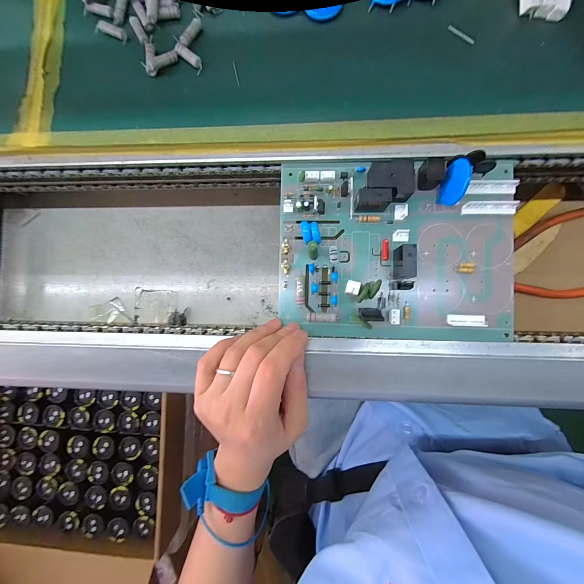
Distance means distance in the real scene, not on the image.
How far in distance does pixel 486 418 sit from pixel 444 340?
0.157 m

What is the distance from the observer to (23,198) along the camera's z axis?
36.3cm

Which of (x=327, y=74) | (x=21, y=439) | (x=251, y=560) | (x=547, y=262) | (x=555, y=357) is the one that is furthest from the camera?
(x=21, y=439)

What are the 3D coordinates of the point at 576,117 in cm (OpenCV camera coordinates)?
(21.2, -13.0, 21.0)

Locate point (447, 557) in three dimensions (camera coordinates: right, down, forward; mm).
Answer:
(88, 152, 161)

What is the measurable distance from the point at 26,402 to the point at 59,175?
1.293ft

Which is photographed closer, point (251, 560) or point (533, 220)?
point (251, 560)

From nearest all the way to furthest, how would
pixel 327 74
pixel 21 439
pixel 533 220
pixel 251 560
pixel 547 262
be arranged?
pixel 327 74
pixel 251 560
pixel 533 220
pixel 547 262
pixel 21 439

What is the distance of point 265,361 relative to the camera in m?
0.186

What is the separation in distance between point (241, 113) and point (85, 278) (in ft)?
0.949

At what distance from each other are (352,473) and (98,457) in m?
0.388

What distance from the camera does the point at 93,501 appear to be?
432 millimetres

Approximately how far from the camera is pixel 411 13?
0.756 feet

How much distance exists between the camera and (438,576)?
158 millimetres

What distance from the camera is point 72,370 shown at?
237 mm

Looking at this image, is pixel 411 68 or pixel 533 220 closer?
pixel 411 68

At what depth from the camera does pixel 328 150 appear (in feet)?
0.757

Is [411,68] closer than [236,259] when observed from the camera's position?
Yes

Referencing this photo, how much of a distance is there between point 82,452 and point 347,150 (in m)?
0.555

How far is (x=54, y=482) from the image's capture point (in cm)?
43.8

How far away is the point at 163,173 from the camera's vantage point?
0.254m

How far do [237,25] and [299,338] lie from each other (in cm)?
27.0

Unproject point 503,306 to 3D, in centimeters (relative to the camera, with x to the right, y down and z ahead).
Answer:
(16.7, 1.2, 22.3)
